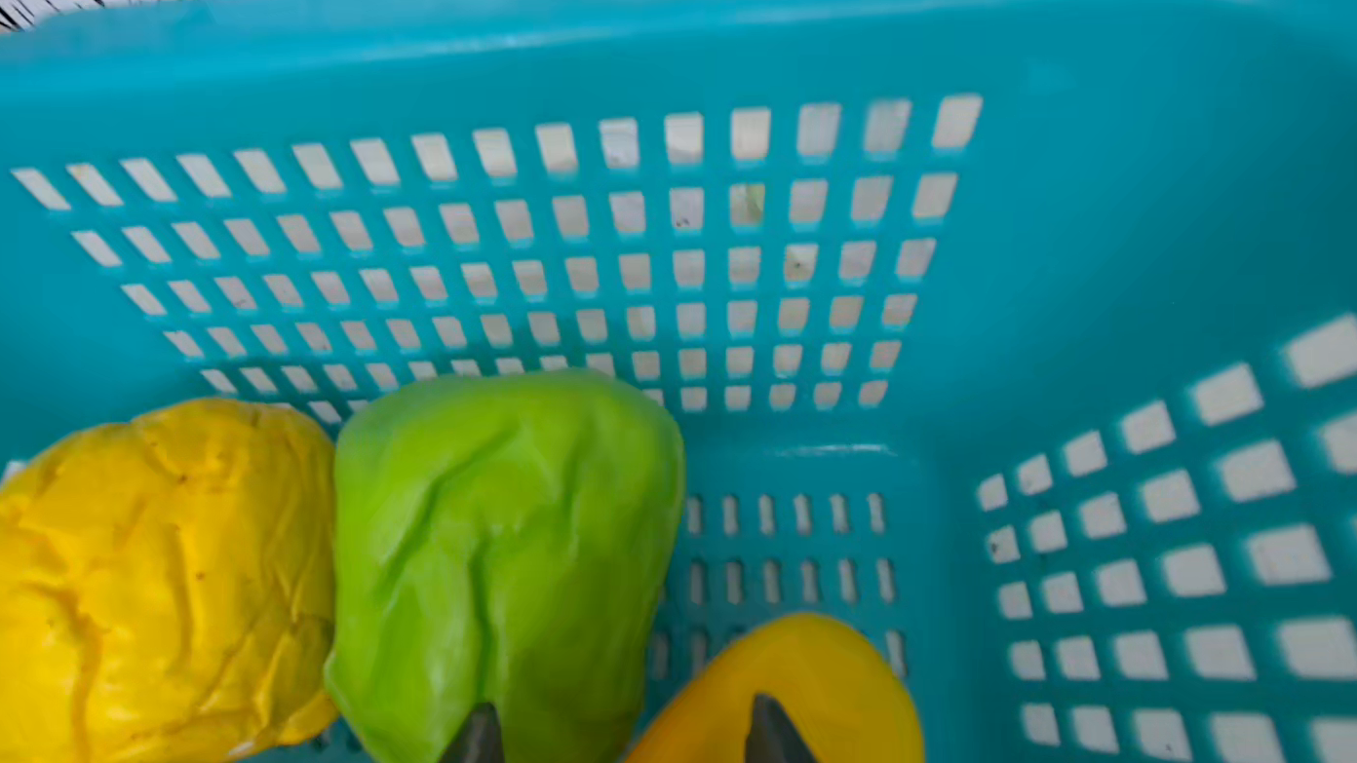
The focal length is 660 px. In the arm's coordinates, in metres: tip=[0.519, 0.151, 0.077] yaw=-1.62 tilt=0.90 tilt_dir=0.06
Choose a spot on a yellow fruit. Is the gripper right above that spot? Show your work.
Yellow fruit: pixel (145, 614)
Going straight down, the gripper lands at: (632, 729)
Gap right in the picture ≈ -0.078 m
Gap up in the picture ≈ 0.017 m
Picture right, in the arm's axes = (cos(yaw), sin(yaw)) = (cos(-1.62), sin(-1.62)) = (-0.049, -0.999)
Picture up, in the arm's axes = (-sin(yaw), cos(yaw)) = (0.999, -0.049)
Move = gap right × picture right + gap up × picture up = -0.078 × (-0.049, -0.999) + 0.017 × (0.999, -0.049) = (0.021, 0.077) m
Goal = tip + move = (0.519, 0.151) + (0.021, 0.077) = (0.540, 0.228) m
Length of the move = √(0.021² + 0.077²) = 0.080 m
Lined up (within 0.02 m)? 0.080 ≥ 0.02, so no
